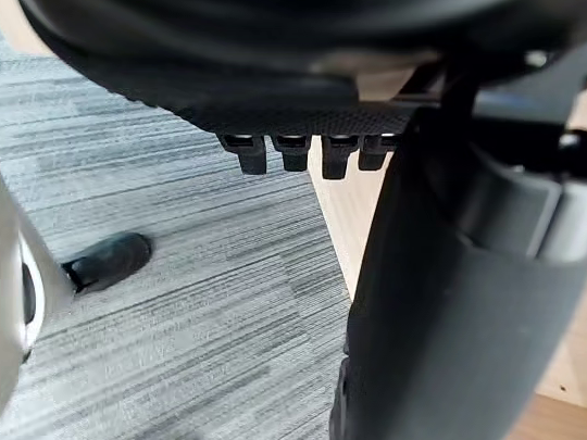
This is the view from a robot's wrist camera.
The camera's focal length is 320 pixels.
Query: Tell me how much more distant the point at <226, 122> is than the point at <558, 128>.
Result: about 3.2 centimetres
Query: Tell me how much more distant the point at <144, 303> is than the point at <472, 371>.
Result: about 48.2 centimetres
Query: For this image, determine the depth of the point at <383, 396>.
Result: about 6.0 centimetres
Query: When you look at this photo, can you tell me which of the two, the point at <421, 216> or the point at <145, 319>, is positioned farther away from the camera that took it?
Result: the point at <145, 319>
